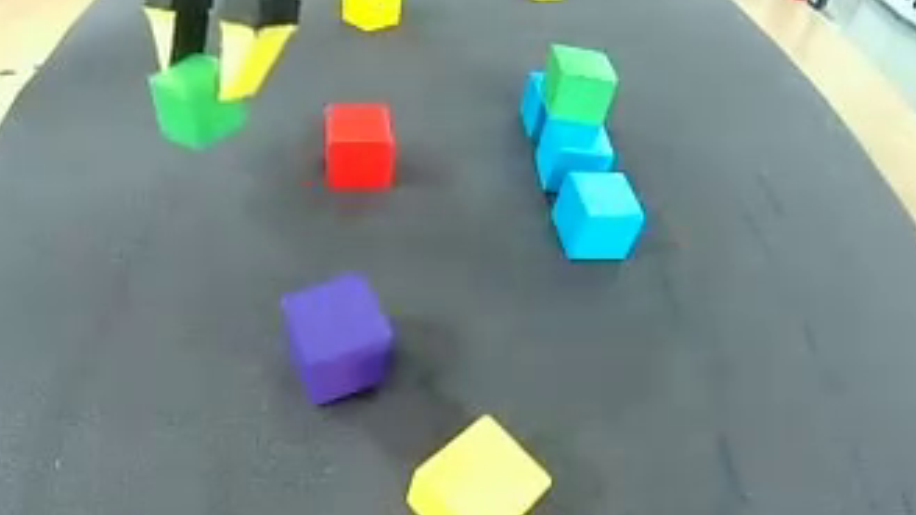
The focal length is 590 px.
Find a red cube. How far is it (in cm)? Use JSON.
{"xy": [360, 146], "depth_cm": 25.4}
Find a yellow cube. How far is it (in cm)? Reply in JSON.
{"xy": [480, 488], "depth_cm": 16.3}
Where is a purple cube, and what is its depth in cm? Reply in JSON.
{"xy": [335, 332], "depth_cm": 19.2}
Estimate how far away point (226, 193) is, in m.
0.271
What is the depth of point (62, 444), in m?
0.194
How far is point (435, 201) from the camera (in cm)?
27.4
